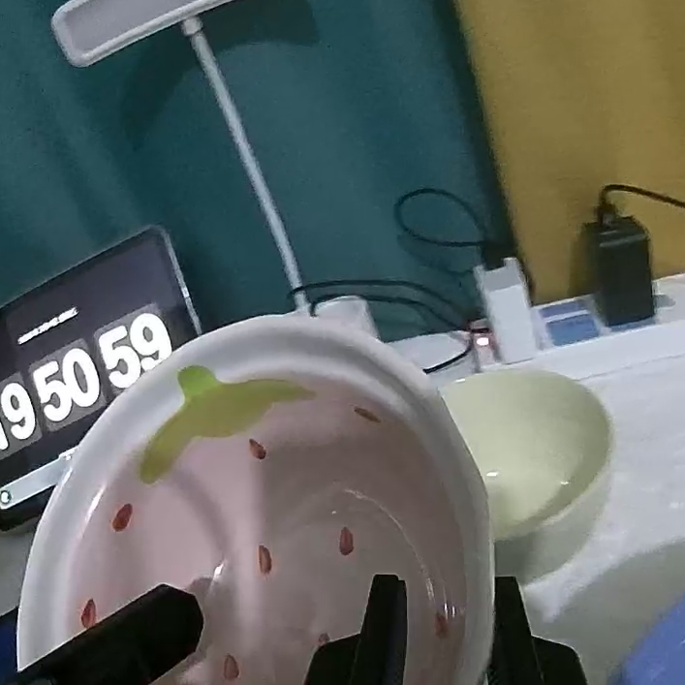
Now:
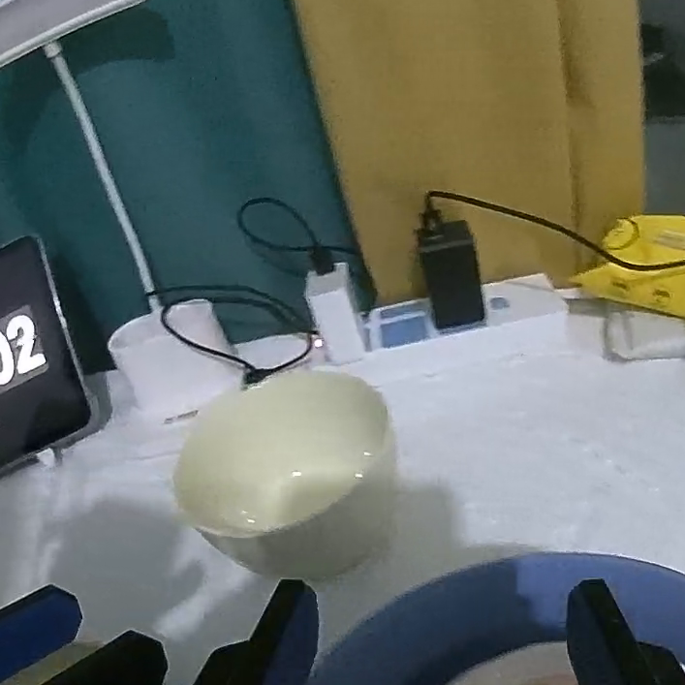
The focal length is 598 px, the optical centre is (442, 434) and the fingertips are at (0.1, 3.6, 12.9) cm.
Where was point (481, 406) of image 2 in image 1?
[663, 404]
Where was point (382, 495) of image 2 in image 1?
[599, 493]
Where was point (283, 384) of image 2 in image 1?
[482, 381]
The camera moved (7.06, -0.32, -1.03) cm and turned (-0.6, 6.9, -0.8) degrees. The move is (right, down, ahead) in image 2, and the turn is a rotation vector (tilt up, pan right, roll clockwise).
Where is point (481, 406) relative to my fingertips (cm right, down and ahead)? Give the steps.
Same point in image 1: (663, 404)
Lens distortion: too large to triangulate
Depth ≈ 38.7 cm
Right of the camera = (x - centre x) × depth / focal length = (481 - 442) × 38.7 / 598 = 2.5 cm
Down from the camera = (y - centre y) × depth / focal length = (406 - 434) × 38.7 / 598 = -1.8 cm
From the fingertips = (right, down, depth) - fingertips = (2.5, -1.8, 38.7) - (0.1, 3.6, 12.9) = (2.4, -5.4, 25.8) cm
Between the fingers? no
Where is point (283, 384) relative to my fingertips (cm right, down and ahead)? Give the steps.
Same point in image 1: (482, 381)
Lens distortion: small
Corrected for the turn = (482, 381) rotated by (0.6, -6.9, 0.8) degrees = (411, 375)
Parallax in x = 411 - 283 = 128 px
Pixels from centre = 411 - 442 = -31 px
Depth = (focal length × move right - pixels from centre × move ahead) / parallax = (598 × 7.06 - (-31) × (-1.03)) / 128 = (4221.88 - 31.93) / 128 = 4189.95 / 128 = 32.7 cm
Right of the camera ≈ -8.9 cm
Down from the camera ≈ -2.8 cm
From the fingertips = (right, down, depth) - fingertips = (-8.9, -2.8, 32.7) - (0.1, 3.6, 12.9) = (-9.0, -6.4, 19.8) cm
Between the fingers? no
